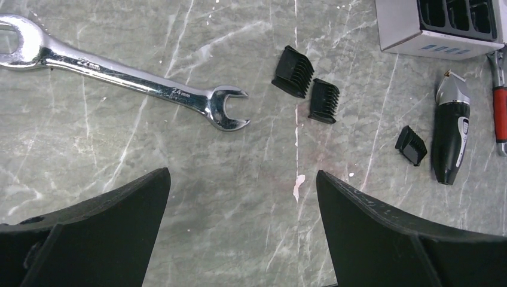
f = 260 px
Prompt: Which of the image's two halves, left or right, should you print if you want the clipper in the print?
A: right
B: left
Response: A

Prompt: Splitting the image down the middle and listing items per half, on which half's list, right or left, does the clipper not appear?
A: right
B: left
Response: B

